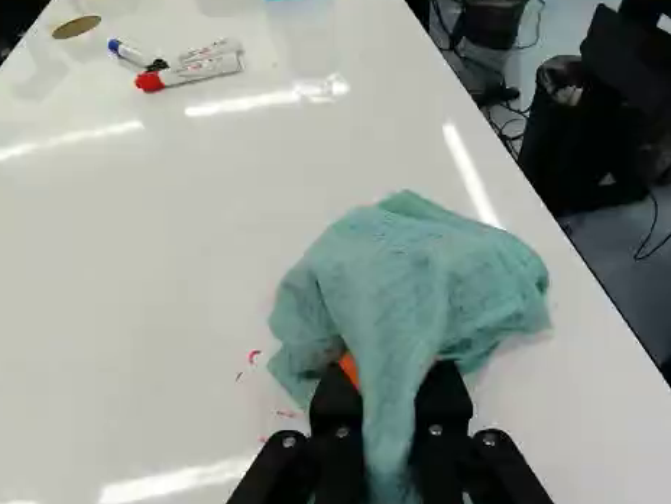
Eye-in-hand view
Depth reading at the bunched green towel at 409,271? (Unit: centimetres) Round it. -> Roughly 16 cm
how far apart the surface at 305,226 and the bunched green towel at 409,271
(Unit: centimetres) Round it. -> Roughly 14 cm
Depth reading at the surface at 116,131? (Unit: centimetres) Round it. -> Roughly 42 cm
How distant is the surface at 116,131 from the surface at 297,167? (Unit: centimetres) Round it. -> Roughly 22 cm
